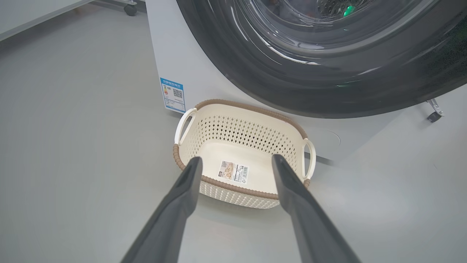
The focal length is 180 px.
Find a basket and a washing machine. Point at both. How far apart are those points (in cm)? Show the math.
Basket: at (240, 128), depth ≈ 49.3 cm
Washing machine: at (164, 48), depth ≈ 39.4 cm
Offset in the image plane ≈ 24.6 cm
Depth offset = 49.3 - 39.4 = 9.9 cm
Distance = √(offset in the image plane² + depth offset²) = √(24.6² + 9.9²) = 26.5 cm
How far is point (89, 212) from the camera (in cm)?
36.5
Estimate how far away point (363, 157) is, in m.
0.601
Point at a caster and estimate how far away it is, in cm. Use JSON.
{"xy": [434, 116], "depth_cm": 81.5}
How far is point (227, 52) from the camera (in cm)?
34.5
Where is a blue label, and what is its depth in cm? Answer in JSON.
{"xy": [172, 94], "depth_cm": 49.2}
